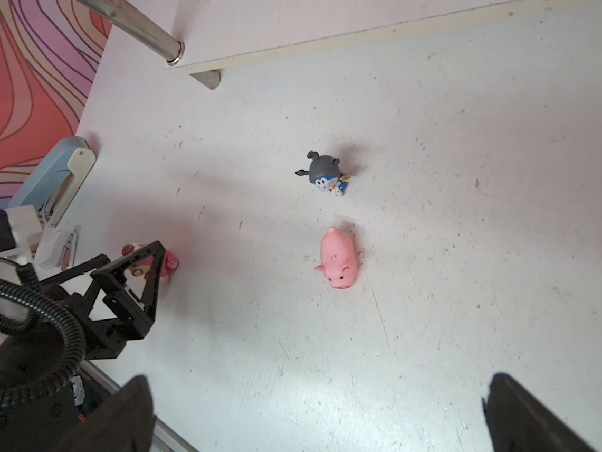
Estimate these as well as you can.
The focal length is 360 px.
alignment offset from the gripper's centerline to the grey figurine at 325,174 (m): right by 0.005, down by 0.042
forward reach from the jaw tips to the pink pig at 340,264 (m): 0.188
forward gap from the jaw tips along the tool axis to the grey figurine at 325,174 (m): 0.233
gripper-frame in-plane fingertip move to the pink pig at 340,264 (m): right by 0.018, down by 0.102
